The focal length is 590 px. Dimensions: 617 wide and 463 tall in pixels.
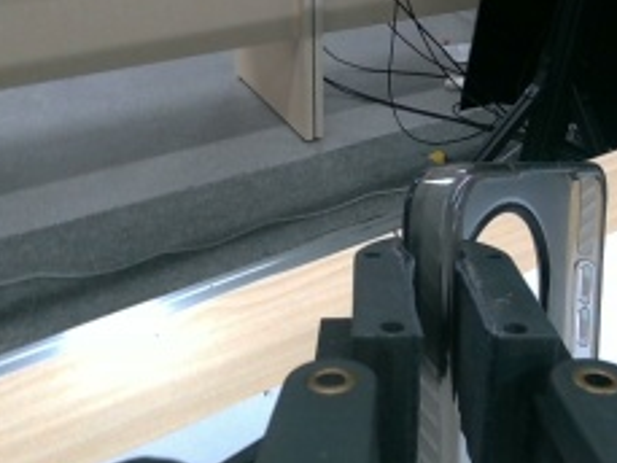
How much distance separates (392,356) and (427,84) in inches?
83.16

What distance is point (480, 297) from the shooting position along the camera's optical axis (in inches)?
3.36

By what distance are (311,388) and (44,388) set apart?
318mm

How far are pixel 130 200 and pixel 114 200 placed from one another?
4.2 centimetres

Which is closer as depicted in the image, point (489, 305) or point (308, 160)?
point (489, 305)

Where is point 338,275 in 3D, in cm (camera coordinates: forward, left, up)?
(40.5, -2.2, -3.1)

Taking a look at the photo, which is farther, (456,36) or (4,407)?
(456,36)

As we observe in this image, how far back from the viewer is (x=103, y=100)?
6.781 feet

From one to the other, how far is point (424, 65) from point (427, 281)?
87.40 inches

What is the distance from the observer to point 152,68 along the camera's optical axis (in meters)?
2.251

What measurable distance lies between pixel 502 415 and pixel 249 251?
136.8 centimetres

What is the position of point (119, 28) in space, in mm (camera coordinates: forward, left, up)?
(1405, 424, 464)

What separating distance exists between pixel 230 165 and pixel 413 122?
606mm

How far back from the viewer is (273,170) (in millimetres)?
1692

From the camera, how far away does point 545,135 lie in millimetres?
1454

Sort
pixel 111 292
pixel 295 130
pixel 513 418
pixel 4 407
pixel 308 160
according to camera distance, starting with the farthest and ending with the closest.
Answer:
pixel 295 130 > pixel 308 160 > pixel 111 292 > pixel 4 407 > pixel 513 418

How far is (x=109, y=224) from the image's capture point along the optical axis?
5.044 feet

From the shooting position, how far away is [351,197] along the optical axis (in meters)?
1.581

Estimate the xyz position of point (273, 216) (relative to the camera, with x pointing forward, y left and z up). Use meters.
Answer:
(1.532, 0.085, 0.037)

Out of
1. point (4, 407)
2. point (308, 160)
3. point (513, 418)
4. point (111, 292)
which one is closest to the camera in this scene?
point (513, 418)

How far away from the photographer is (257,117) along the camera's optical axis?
1.943 m

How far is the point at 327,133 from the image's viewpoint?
1850 mm
